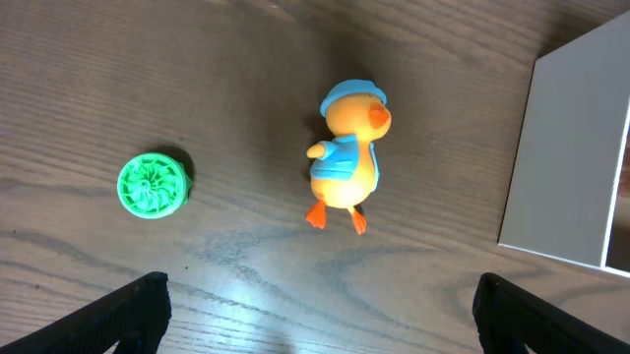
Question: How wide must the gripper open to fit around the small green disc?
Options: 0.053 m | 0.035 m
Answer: 0.053 m

